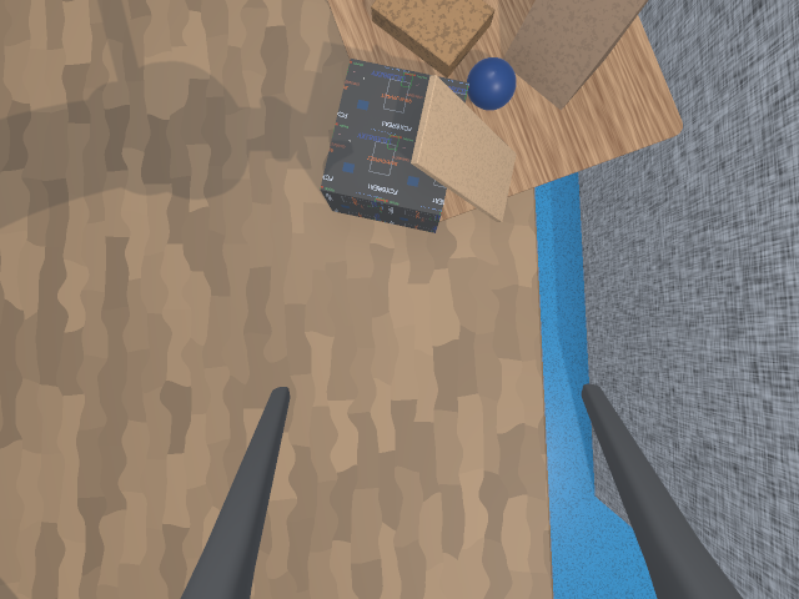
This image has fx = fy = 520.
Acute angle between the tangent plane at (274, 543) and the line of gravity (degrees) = 90
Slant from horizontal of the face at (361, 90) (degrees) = 0
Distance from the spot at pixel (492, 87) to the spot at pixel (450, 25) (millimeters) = 74
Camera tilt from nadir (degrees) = 4
